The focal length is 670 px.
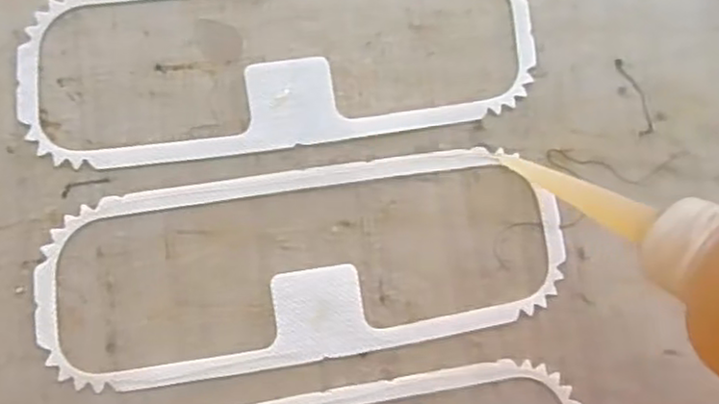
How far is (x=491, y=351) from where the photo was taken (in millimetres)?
262

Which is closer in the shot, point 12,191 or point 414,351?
point 12,191

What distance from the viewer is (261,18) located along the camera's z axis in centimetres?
24.5

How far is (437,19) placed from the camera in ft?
0.87

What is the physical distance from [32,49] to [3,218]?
0.06 meters

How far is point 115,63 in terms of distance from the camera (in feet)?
0.77

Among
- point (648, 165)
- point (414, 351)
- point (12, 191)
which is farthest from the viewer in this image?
point (648, 165)

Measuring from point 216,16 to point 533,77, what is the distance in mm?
126

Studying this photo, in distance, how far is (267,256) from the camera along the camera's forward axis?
0.24 m

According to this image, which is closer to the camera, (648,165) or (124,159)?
(124,159)

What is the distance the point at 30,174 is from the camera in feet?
0.72

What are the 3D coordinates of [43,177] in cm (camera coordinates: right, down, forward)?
(-11.0, -0.8, 22.2)

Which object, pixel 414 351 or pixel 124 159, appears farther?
pixel 414 351

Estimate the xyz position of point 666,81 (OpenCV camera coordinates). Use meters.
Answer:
(0.123, -0.049, 0.287)

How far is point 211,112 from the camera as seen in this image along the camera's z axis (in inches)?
9.48

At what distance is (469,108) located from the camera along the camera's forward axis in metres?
0.27

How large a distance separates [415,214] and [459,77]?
0.187 ft

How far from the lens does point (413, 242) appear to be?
0.841 feet

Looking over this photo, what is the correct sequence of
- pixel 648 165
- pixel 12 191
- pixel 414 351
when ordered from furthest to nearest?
pixel 648 165 > pixel 414 351 > pixel 12 191

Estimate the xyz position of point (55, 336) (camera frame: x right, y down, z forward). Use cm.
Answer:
(-10.4, 4.6, 22.0)

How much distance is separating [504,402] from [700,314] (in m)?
0.09

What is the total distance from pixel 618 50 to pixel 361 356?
6.32 inches
